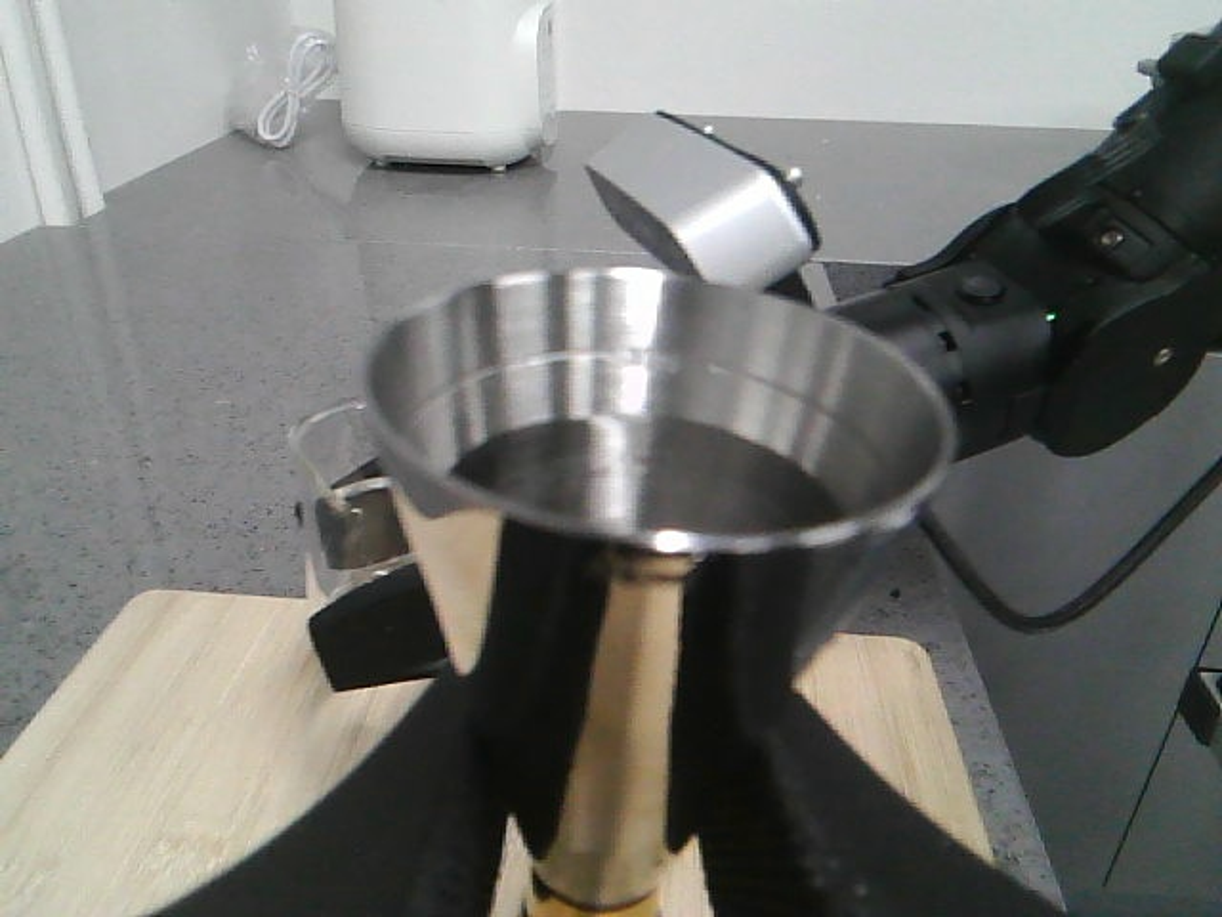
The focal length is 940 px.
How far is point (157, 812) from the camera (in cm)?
25.0
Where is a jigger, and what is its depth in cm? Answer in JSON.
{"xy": [655, 469], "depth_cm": 9.8}
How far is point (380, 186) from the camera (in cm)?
85.7
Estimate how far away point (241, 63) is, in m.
1.009
